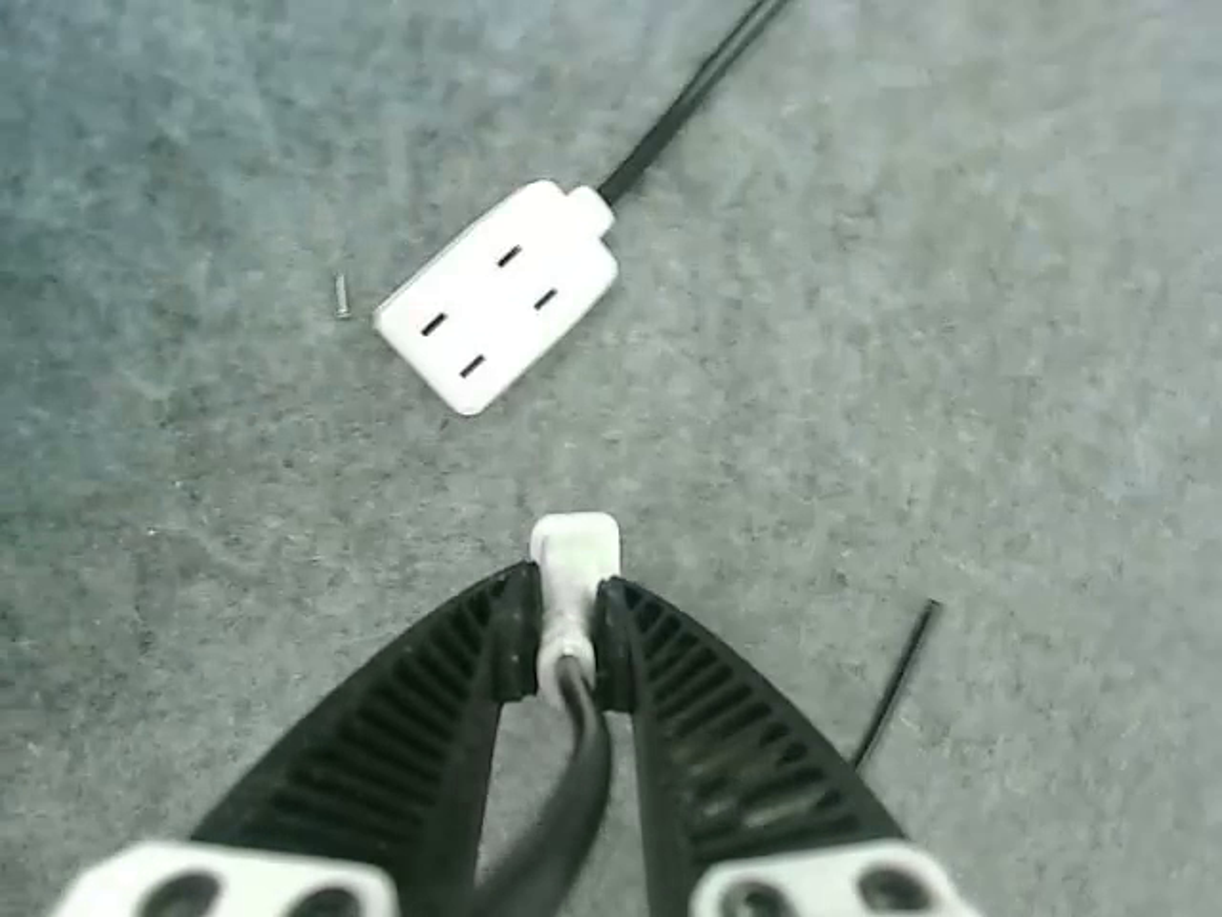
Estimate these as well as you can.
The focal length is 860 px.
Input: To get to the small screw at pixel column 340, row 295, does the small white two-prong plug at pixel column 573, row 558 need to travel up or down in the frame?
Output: Up.
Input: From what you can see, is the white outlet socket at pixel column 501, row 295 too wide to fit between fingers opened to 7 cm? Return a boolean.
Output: False
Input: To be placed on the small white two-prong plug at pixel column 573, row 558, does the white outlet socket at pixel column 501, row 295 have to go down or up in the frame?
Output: Down.
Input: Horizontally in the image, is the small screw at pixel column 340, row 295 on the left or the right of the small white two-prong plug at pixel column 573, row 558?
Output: Left.
